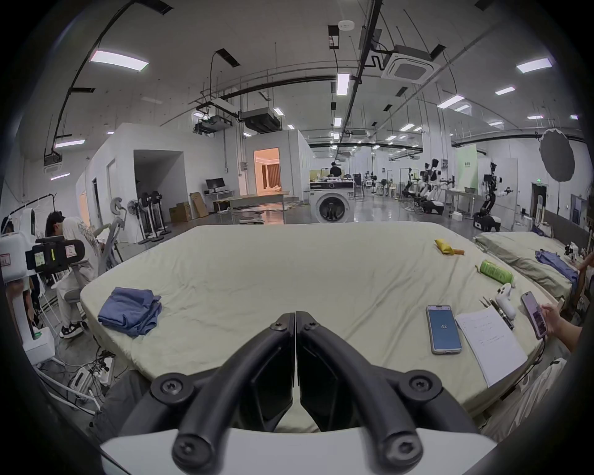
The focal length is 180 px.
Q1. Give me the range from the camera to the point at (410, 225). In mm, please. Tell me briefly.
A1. Measured from the camera, the point at (410, 225) is 1036mm away.

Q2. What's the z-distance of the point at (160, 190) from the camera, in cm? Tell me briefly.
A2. From where the picture was taken, the point at (160, 190) is about 502.6cm away.

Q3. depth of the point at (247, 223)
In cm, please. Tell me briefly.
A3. From the viewpoint of this photo, the point at (247, 223) is 355.2cm away.

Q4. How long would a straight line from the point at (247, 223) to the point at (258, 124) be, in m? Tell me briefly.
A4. Measured point to point, the point at (247, 223) and the point at (258, 124) are 4.393m apart.

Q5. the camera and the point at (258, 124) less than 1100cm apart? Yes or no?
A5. yes

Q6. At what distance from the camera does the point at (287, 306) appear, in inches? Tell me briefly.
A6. Measured from the camera, the point at (287, 306) is 17.5in away.

